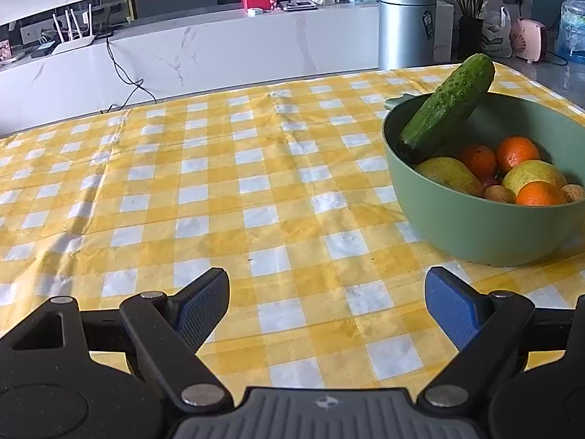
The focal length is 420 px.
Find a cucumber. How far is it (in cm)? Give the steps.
Pixel: (450, 108)
Opposite edges: (433, 92), (464, 120)
Apparent span = √((464 - 433)² + (120 - 92)²) = 42 px
True span ≈ 3.6 cm
Depth = focal length · true span / apparent span = 420 · 3.6 / 42 = 36.0 cm
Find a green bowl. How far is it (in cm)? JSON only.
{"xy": [479, 227], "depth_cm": 26.2}
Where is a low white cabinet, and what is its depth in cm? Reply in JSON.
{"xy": [213, 54], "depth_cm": 170.3}
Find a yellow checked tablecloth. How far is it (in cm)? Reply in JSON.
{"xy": [213, 183], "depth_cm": 41.9}
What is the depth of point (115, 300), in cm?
28.5
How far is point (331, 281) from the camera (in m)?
0.303
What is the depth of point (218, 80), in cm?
176.9
